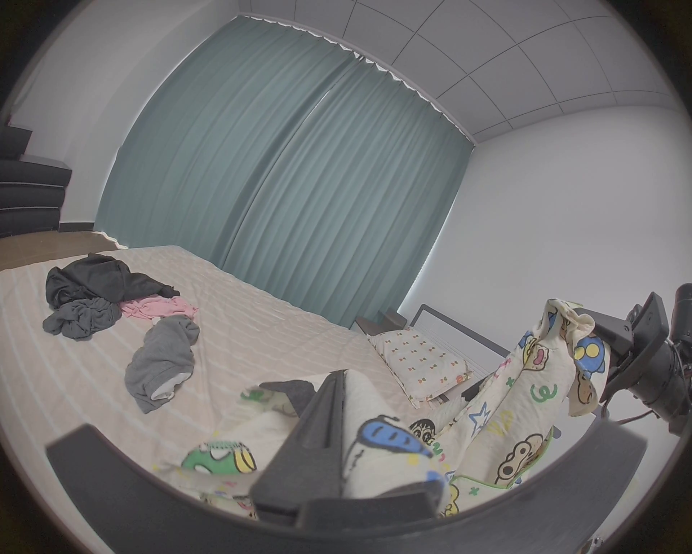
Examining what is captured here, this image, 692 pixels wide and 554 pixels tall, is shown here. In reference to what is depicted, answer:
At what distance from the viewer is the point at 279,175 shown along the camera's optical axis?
137.2 centimetres

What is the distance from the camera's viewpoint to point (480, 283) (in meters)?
1.110

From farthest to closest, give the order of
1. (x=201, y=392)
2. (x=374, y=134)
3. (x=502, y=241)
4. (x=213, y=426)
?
(x=374, y=134)
(x=502, y=241)
(x=201, y=392)
(x=213, y=426)

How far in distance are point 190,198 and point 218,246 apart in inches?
20.24

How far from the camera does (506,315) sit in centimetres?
84.3

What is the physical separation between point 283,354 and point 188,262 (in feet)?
2.806

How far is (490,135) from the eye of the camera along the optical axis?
4.719 ft

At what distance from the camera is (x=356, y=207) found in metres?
1.575

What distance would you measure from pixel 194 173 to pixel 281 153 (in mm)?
787

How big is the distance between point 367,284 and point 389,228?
0.570 metres

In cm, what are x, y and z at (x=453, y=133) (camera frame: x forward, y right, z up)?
(161.4, 124.9, 163.3)

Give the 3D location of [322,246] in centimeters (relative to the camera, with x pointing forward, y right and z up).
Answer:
(158.8, -18.8, 25.5)

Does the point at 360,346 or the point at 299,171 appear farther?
the point at 299,171

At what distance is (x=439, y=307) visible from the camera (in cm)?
138.2

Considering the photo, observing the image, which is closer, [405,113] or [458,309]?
[458,309]

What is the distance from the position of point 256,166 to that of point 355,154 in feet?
2.791

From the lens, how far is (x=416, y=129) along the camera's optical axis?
1.524 meters

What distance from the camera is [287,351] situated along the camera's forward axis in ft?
2.404

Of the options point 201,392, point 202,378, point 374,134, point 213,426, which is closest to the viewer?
point 213,426

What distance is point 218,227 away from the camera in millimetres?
1331

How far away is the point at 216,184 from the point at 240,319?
122.4 cm

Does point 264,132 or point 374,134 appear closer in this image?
point 264,132

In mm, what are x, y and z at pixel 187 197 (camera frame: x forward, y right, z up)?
(1226, -1343, 673)
